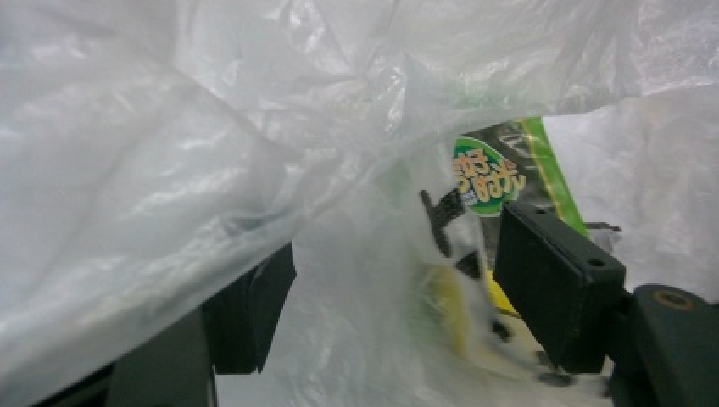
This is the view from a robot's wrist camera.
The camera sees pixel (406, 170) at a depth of 205mm.
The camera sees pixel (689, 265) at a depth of 209mm.
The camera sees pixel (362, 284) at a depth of 181mm.
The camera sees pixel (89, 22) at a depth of 209mm.
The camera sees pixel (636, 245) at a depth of 212mm.
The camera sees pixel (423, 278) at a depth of 186mm.
